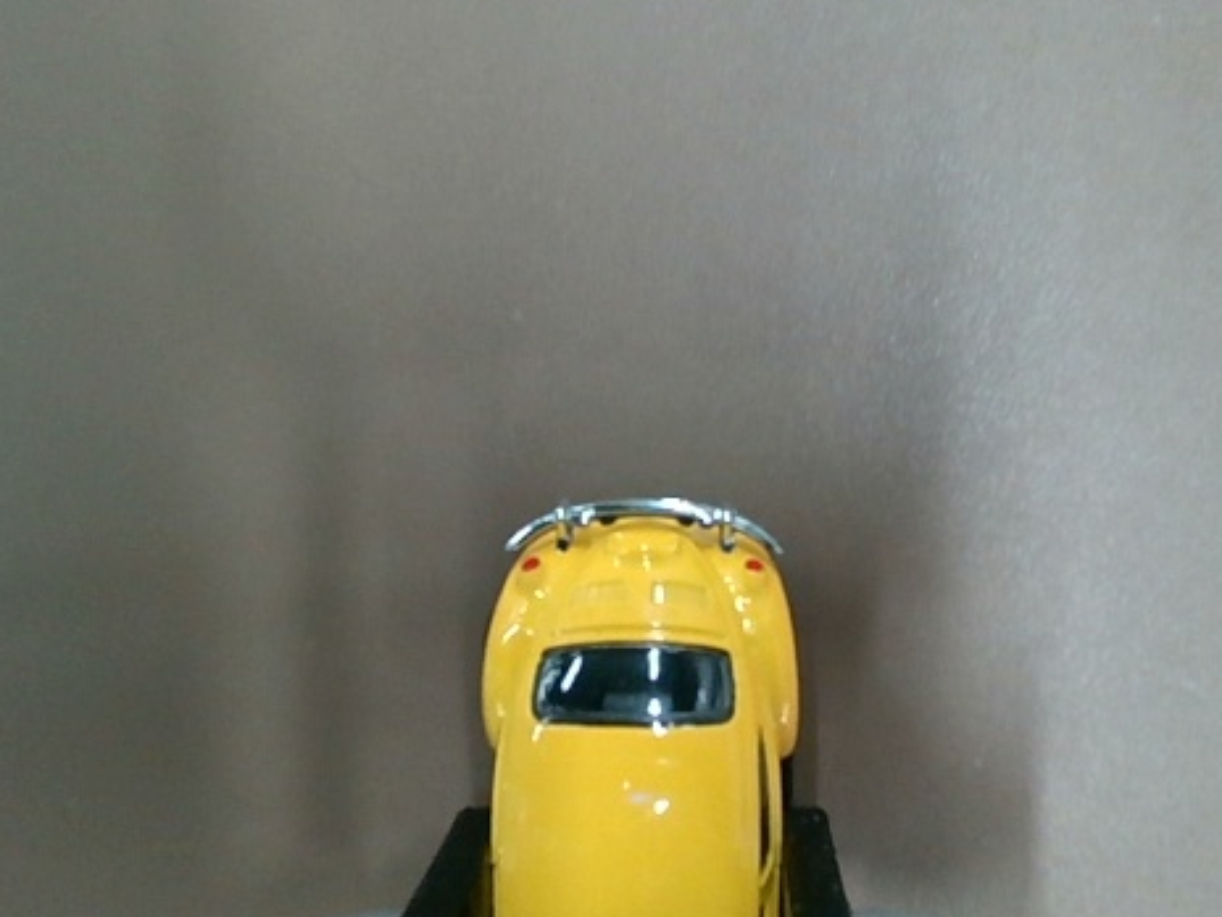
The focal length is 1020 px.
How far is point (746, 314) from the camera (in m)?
0.154
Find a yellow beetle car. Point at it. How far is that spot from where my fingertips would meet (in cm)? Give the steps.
Where the fingertips would meet: pixel (639, 864), depth ~ 16.4 cm
Yellow beetle car: pixel (638, 649), depth ~ 13.1 cm
Ahead = object depth - fingertip depth = 13.1 - 16.4 = -3.3 cm
Right of the fingertips ~ 0.2 cm
Down from the fingertips ~ -4.0 cm
Total distance = sqrt(ahead**2 + right**2 + down**2) = sqrt((-3.3)**2 + 0.2**2 + (-4.0)**2) = 5.2 cm
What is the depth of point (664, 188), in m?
0.155
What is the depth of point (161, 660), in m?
0.166
